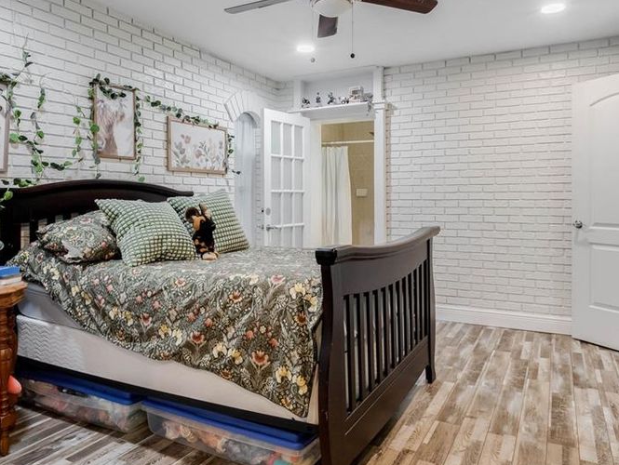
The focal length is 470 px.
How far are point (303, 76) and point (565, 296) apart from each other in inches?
133

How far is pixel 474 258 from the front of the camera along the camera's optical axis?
15.1ft

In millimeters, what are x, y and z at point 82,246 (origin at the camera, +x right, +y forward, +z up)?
(-1220, 2517, -74)

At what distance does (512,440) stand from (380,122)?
3293 millimetres

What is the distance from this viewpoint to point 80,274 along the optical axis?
2434mm

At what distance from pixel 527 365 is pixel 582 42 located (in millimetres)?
2789

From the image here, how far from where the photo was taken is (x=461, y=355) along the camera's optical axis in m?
3.65

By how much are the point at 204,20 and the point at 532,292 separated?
3657 mm

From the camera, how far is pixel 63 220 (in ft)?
9.70

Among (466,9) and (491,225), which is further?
(491,225)

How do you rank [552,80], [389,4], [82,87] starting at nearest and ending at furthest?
[389,4], [82,87], [552,80]

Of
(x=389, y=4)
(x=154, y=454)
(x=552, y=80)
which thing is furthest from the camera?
(x=552, y=80)

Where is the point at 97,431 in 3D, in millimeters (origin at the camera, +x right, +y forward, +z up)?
(-1075, 2440, -998)

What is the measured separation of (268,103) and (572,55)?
3015mm

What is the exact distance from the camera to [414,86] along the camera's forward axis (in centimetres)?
473

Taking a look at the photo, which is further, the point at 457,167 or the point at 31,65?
the point at 457,167

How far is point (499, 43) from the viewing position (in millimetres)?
4082

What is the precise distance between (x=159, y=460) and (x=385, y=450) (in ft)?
3.36

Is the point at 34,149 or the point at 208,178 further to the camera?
the point at 208,178

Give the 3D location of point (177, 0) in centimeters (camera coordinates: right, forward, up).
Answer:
(-92, 316, 161)

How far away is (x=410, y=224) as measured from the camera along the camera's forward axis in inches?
191

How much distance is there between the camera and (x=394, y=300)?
2.42m

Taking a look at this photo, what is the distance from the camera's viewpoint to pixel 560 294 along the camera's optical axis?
4.29m
